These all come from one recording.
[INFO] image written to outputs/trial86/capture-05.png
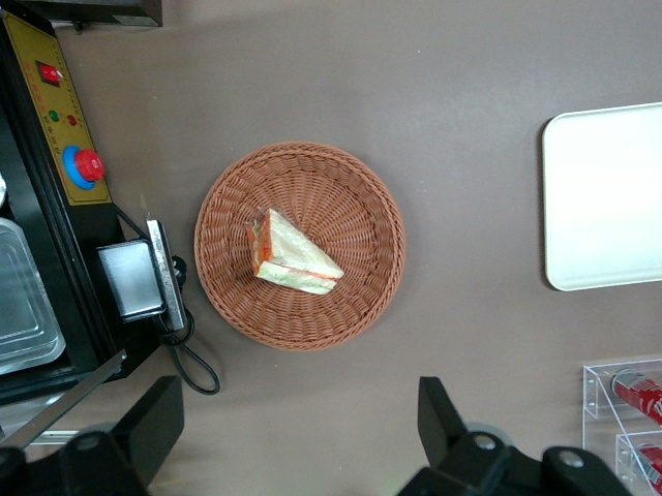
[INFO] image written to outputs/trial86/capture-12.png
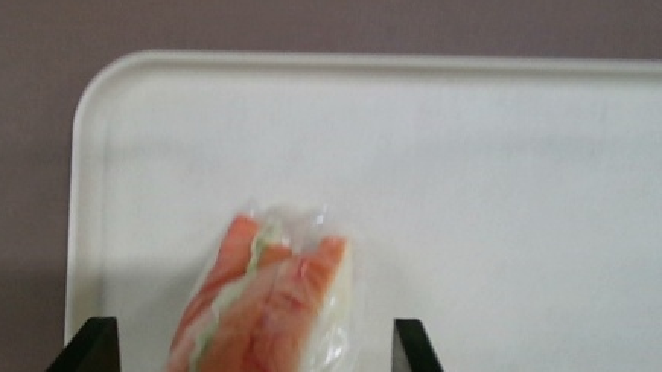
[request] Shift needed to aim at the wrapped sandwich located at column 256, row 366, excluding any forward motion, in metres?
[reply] 0.001 m to the left / 0.009 m down
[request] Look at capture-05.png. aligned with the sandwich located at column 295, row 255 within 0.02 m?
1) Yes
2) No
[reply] 2
